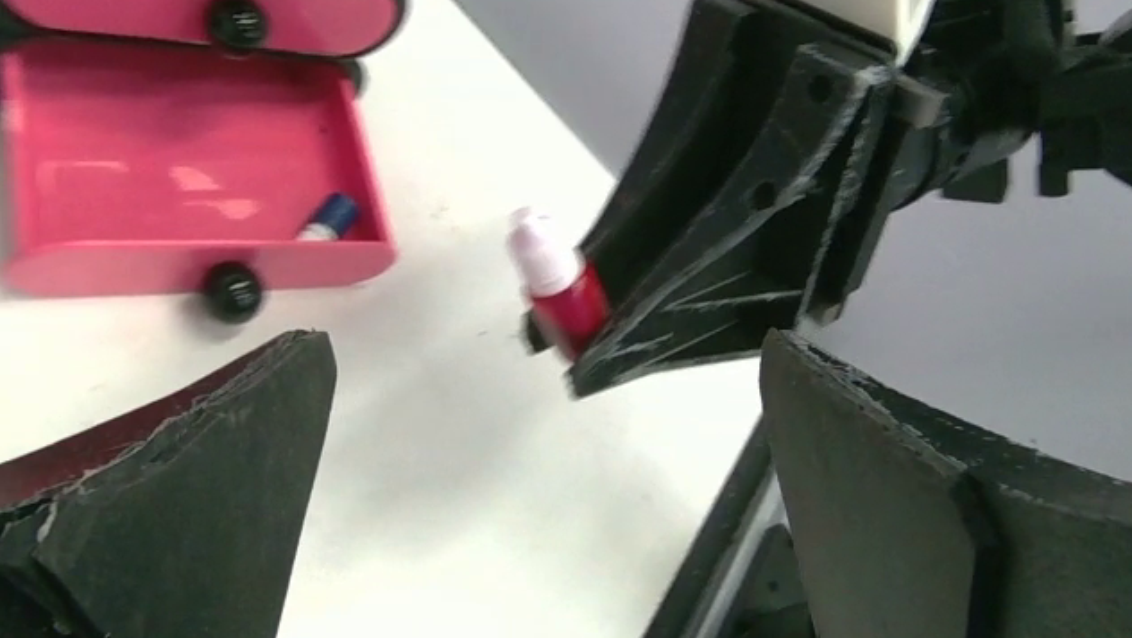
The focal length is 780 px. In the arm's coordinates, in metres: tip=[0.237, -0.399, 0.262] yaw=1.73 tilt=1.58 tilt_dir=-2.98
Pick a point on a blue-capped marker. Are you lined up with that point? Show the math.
Blue-capped marker: pixel (332, 219)
Where the gripper would land if it went straight down: (188, 631)
Gap right in the picture ≈ 0.007 m
Gap up in the picture ≈ 0.201 m
Picture right, in the arm's axes = (cos(yaw), sin(yaw)) = (cos(1.73), sin(1.73)) = (-0.159, 0.987)
Picture up, in the arm's axes = (-sin(yaw), cos(yaw)) = (-0.987, -0.159)
Move = gap right × picture right + gap up × picture up = 0.007 × (-0.159, 0.987) + 0.201 × (-0.987, -0.159) = (-0.200, -0.025) m
New position = tip + move = (0.237, -0.399) + (-0.200, -0.025) = (0.037, -0.424) m
Distance to move = √((-0.200)² + (-0.025)²) = 0.202 m
Lined up (within 0.02 m)? 0.202 ≥ 0.02, so no
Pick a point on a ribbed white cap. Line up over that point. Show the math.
Ribbed white cap: pixel (548, 262)
Where the gripper would land if it went straight down: (188, 631)
Gap right in the picture ≈ 0.024 m
Gap up in the picture ≈ 0.057 m
Picture right, in the arm's axes = (cos(yaw), sin(yaw)) = (cos(1.73), sin(1.73)) = (-0.159, 0.987)
Picture up, in the arm's axes = (-sin(yaw), cos(yaw)) = (-0.987, -0.159)
Move = gap right × picture right + gap up × picture up = 0.024 × (-0.159, 0.987) + 0.057 × (-0.987, -0.159) = (-0.060, 0.015) m
New position = tip + move = (0.237, -0.399) + (-0.060, 0.015) = (0.177, -0.384) m
Distance to move = √((-0.060)² + 0.015²) = 0.062 m
Lined up before the move (within 0.02 m)? 0.062 ≥ 0.02, so no
